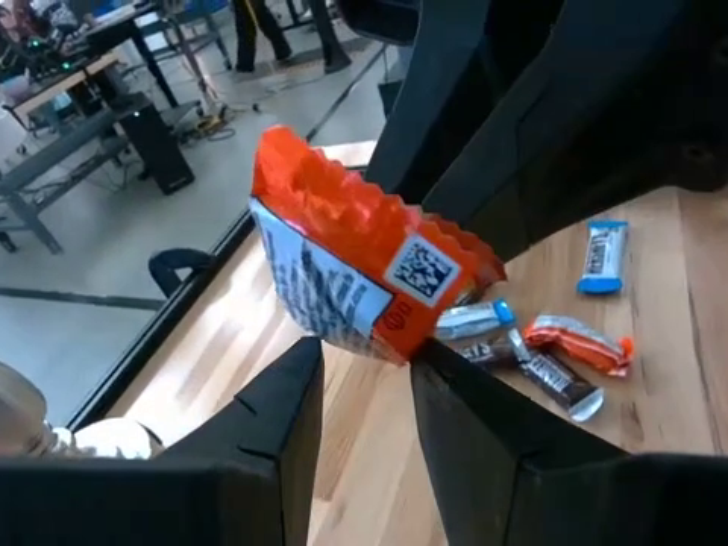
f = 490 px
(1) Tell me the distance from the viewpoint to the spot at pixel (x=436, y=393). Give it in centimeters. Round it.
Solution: About 9 cm.
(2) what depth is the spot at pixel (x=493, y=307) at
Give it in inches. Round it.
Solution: The camera is 17 in from the spot at pixel (x=493, y=307).
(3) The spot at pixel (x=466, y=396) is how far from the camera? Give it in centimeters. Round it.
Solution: Maybe 8 cm.
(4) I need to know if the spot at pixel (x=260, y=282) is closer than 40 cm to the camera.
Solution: No.
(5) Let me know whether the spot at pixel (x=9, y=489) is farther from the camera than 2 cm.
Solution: Yes.
